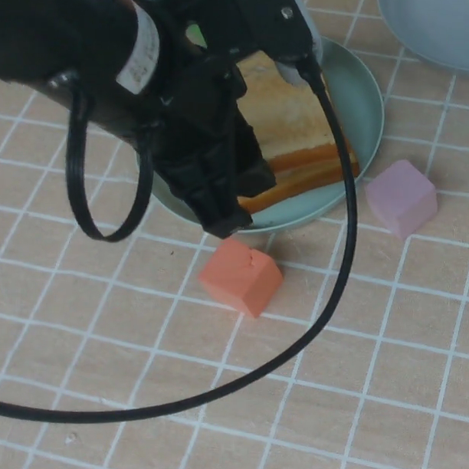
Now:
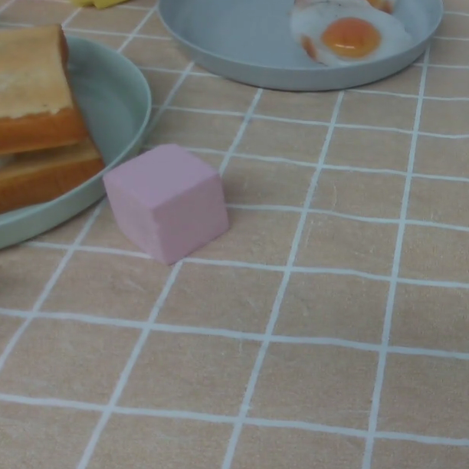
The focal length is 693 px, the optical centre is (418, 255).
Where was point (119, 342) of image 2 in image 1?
[380, 295]
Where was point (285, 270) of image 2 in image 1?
out of view
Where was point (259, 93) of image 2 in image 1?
[453, 79]
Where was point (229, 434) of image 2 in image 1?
[445, 361]
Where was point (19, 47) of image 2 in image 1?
hidden
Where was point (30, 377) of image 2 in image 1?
[334, 315]
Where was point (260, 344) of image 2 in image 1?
[460, 303]
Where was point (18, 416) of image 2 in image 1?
[332, 339]
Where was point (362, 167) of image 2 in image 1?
out of view
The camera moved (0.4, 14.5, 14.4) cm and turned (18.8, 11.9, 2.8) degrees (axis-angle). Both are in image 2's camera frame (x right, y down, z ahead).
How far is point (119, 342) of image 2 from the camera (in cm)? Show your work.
Same point in image 1: (380, 295)
Lens distortion: small
With the camera's turn undone = (380, 295) rotated by (-18.8, -11.9, -2.8) degrees = (230, 549)
Shift in y = 549 - 342 = 207 px
Pixels from centre = 549 - 255 = 294 px
Depth = (focal length * move down - pixels from centre * move ahead) / shift = (693 * 14.5 - 294 * 14.4) / 207 = (10048.5 - 4233.6) / 207 = 5814.9 / 207 = 28.1 cm
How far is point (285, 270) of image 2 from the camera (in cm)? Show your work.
Same point in image 1: out of view, so can't triangulate
Depth by eye ~ 31.3 cm
